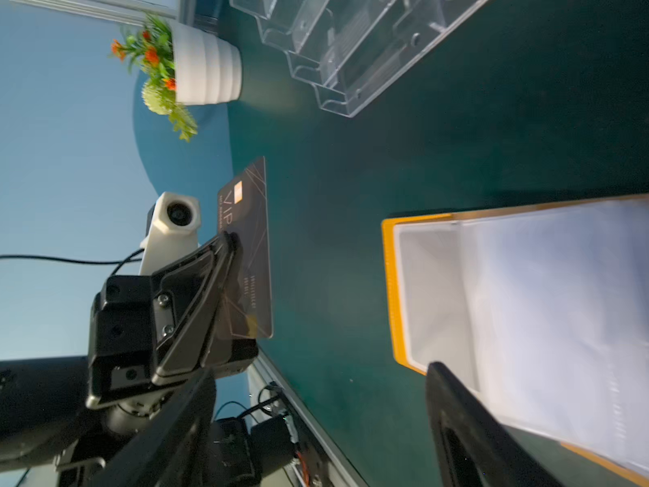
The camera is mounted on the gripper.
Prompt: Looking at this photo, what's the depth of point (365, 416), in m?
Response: 0.288 metres

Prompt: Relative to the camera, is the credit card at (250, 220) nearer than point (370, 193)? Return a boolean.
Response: true

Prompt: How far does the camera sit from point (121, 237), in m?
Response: 0.581 metres

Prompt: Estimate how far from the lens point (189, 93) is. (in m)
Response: 0.463 metres

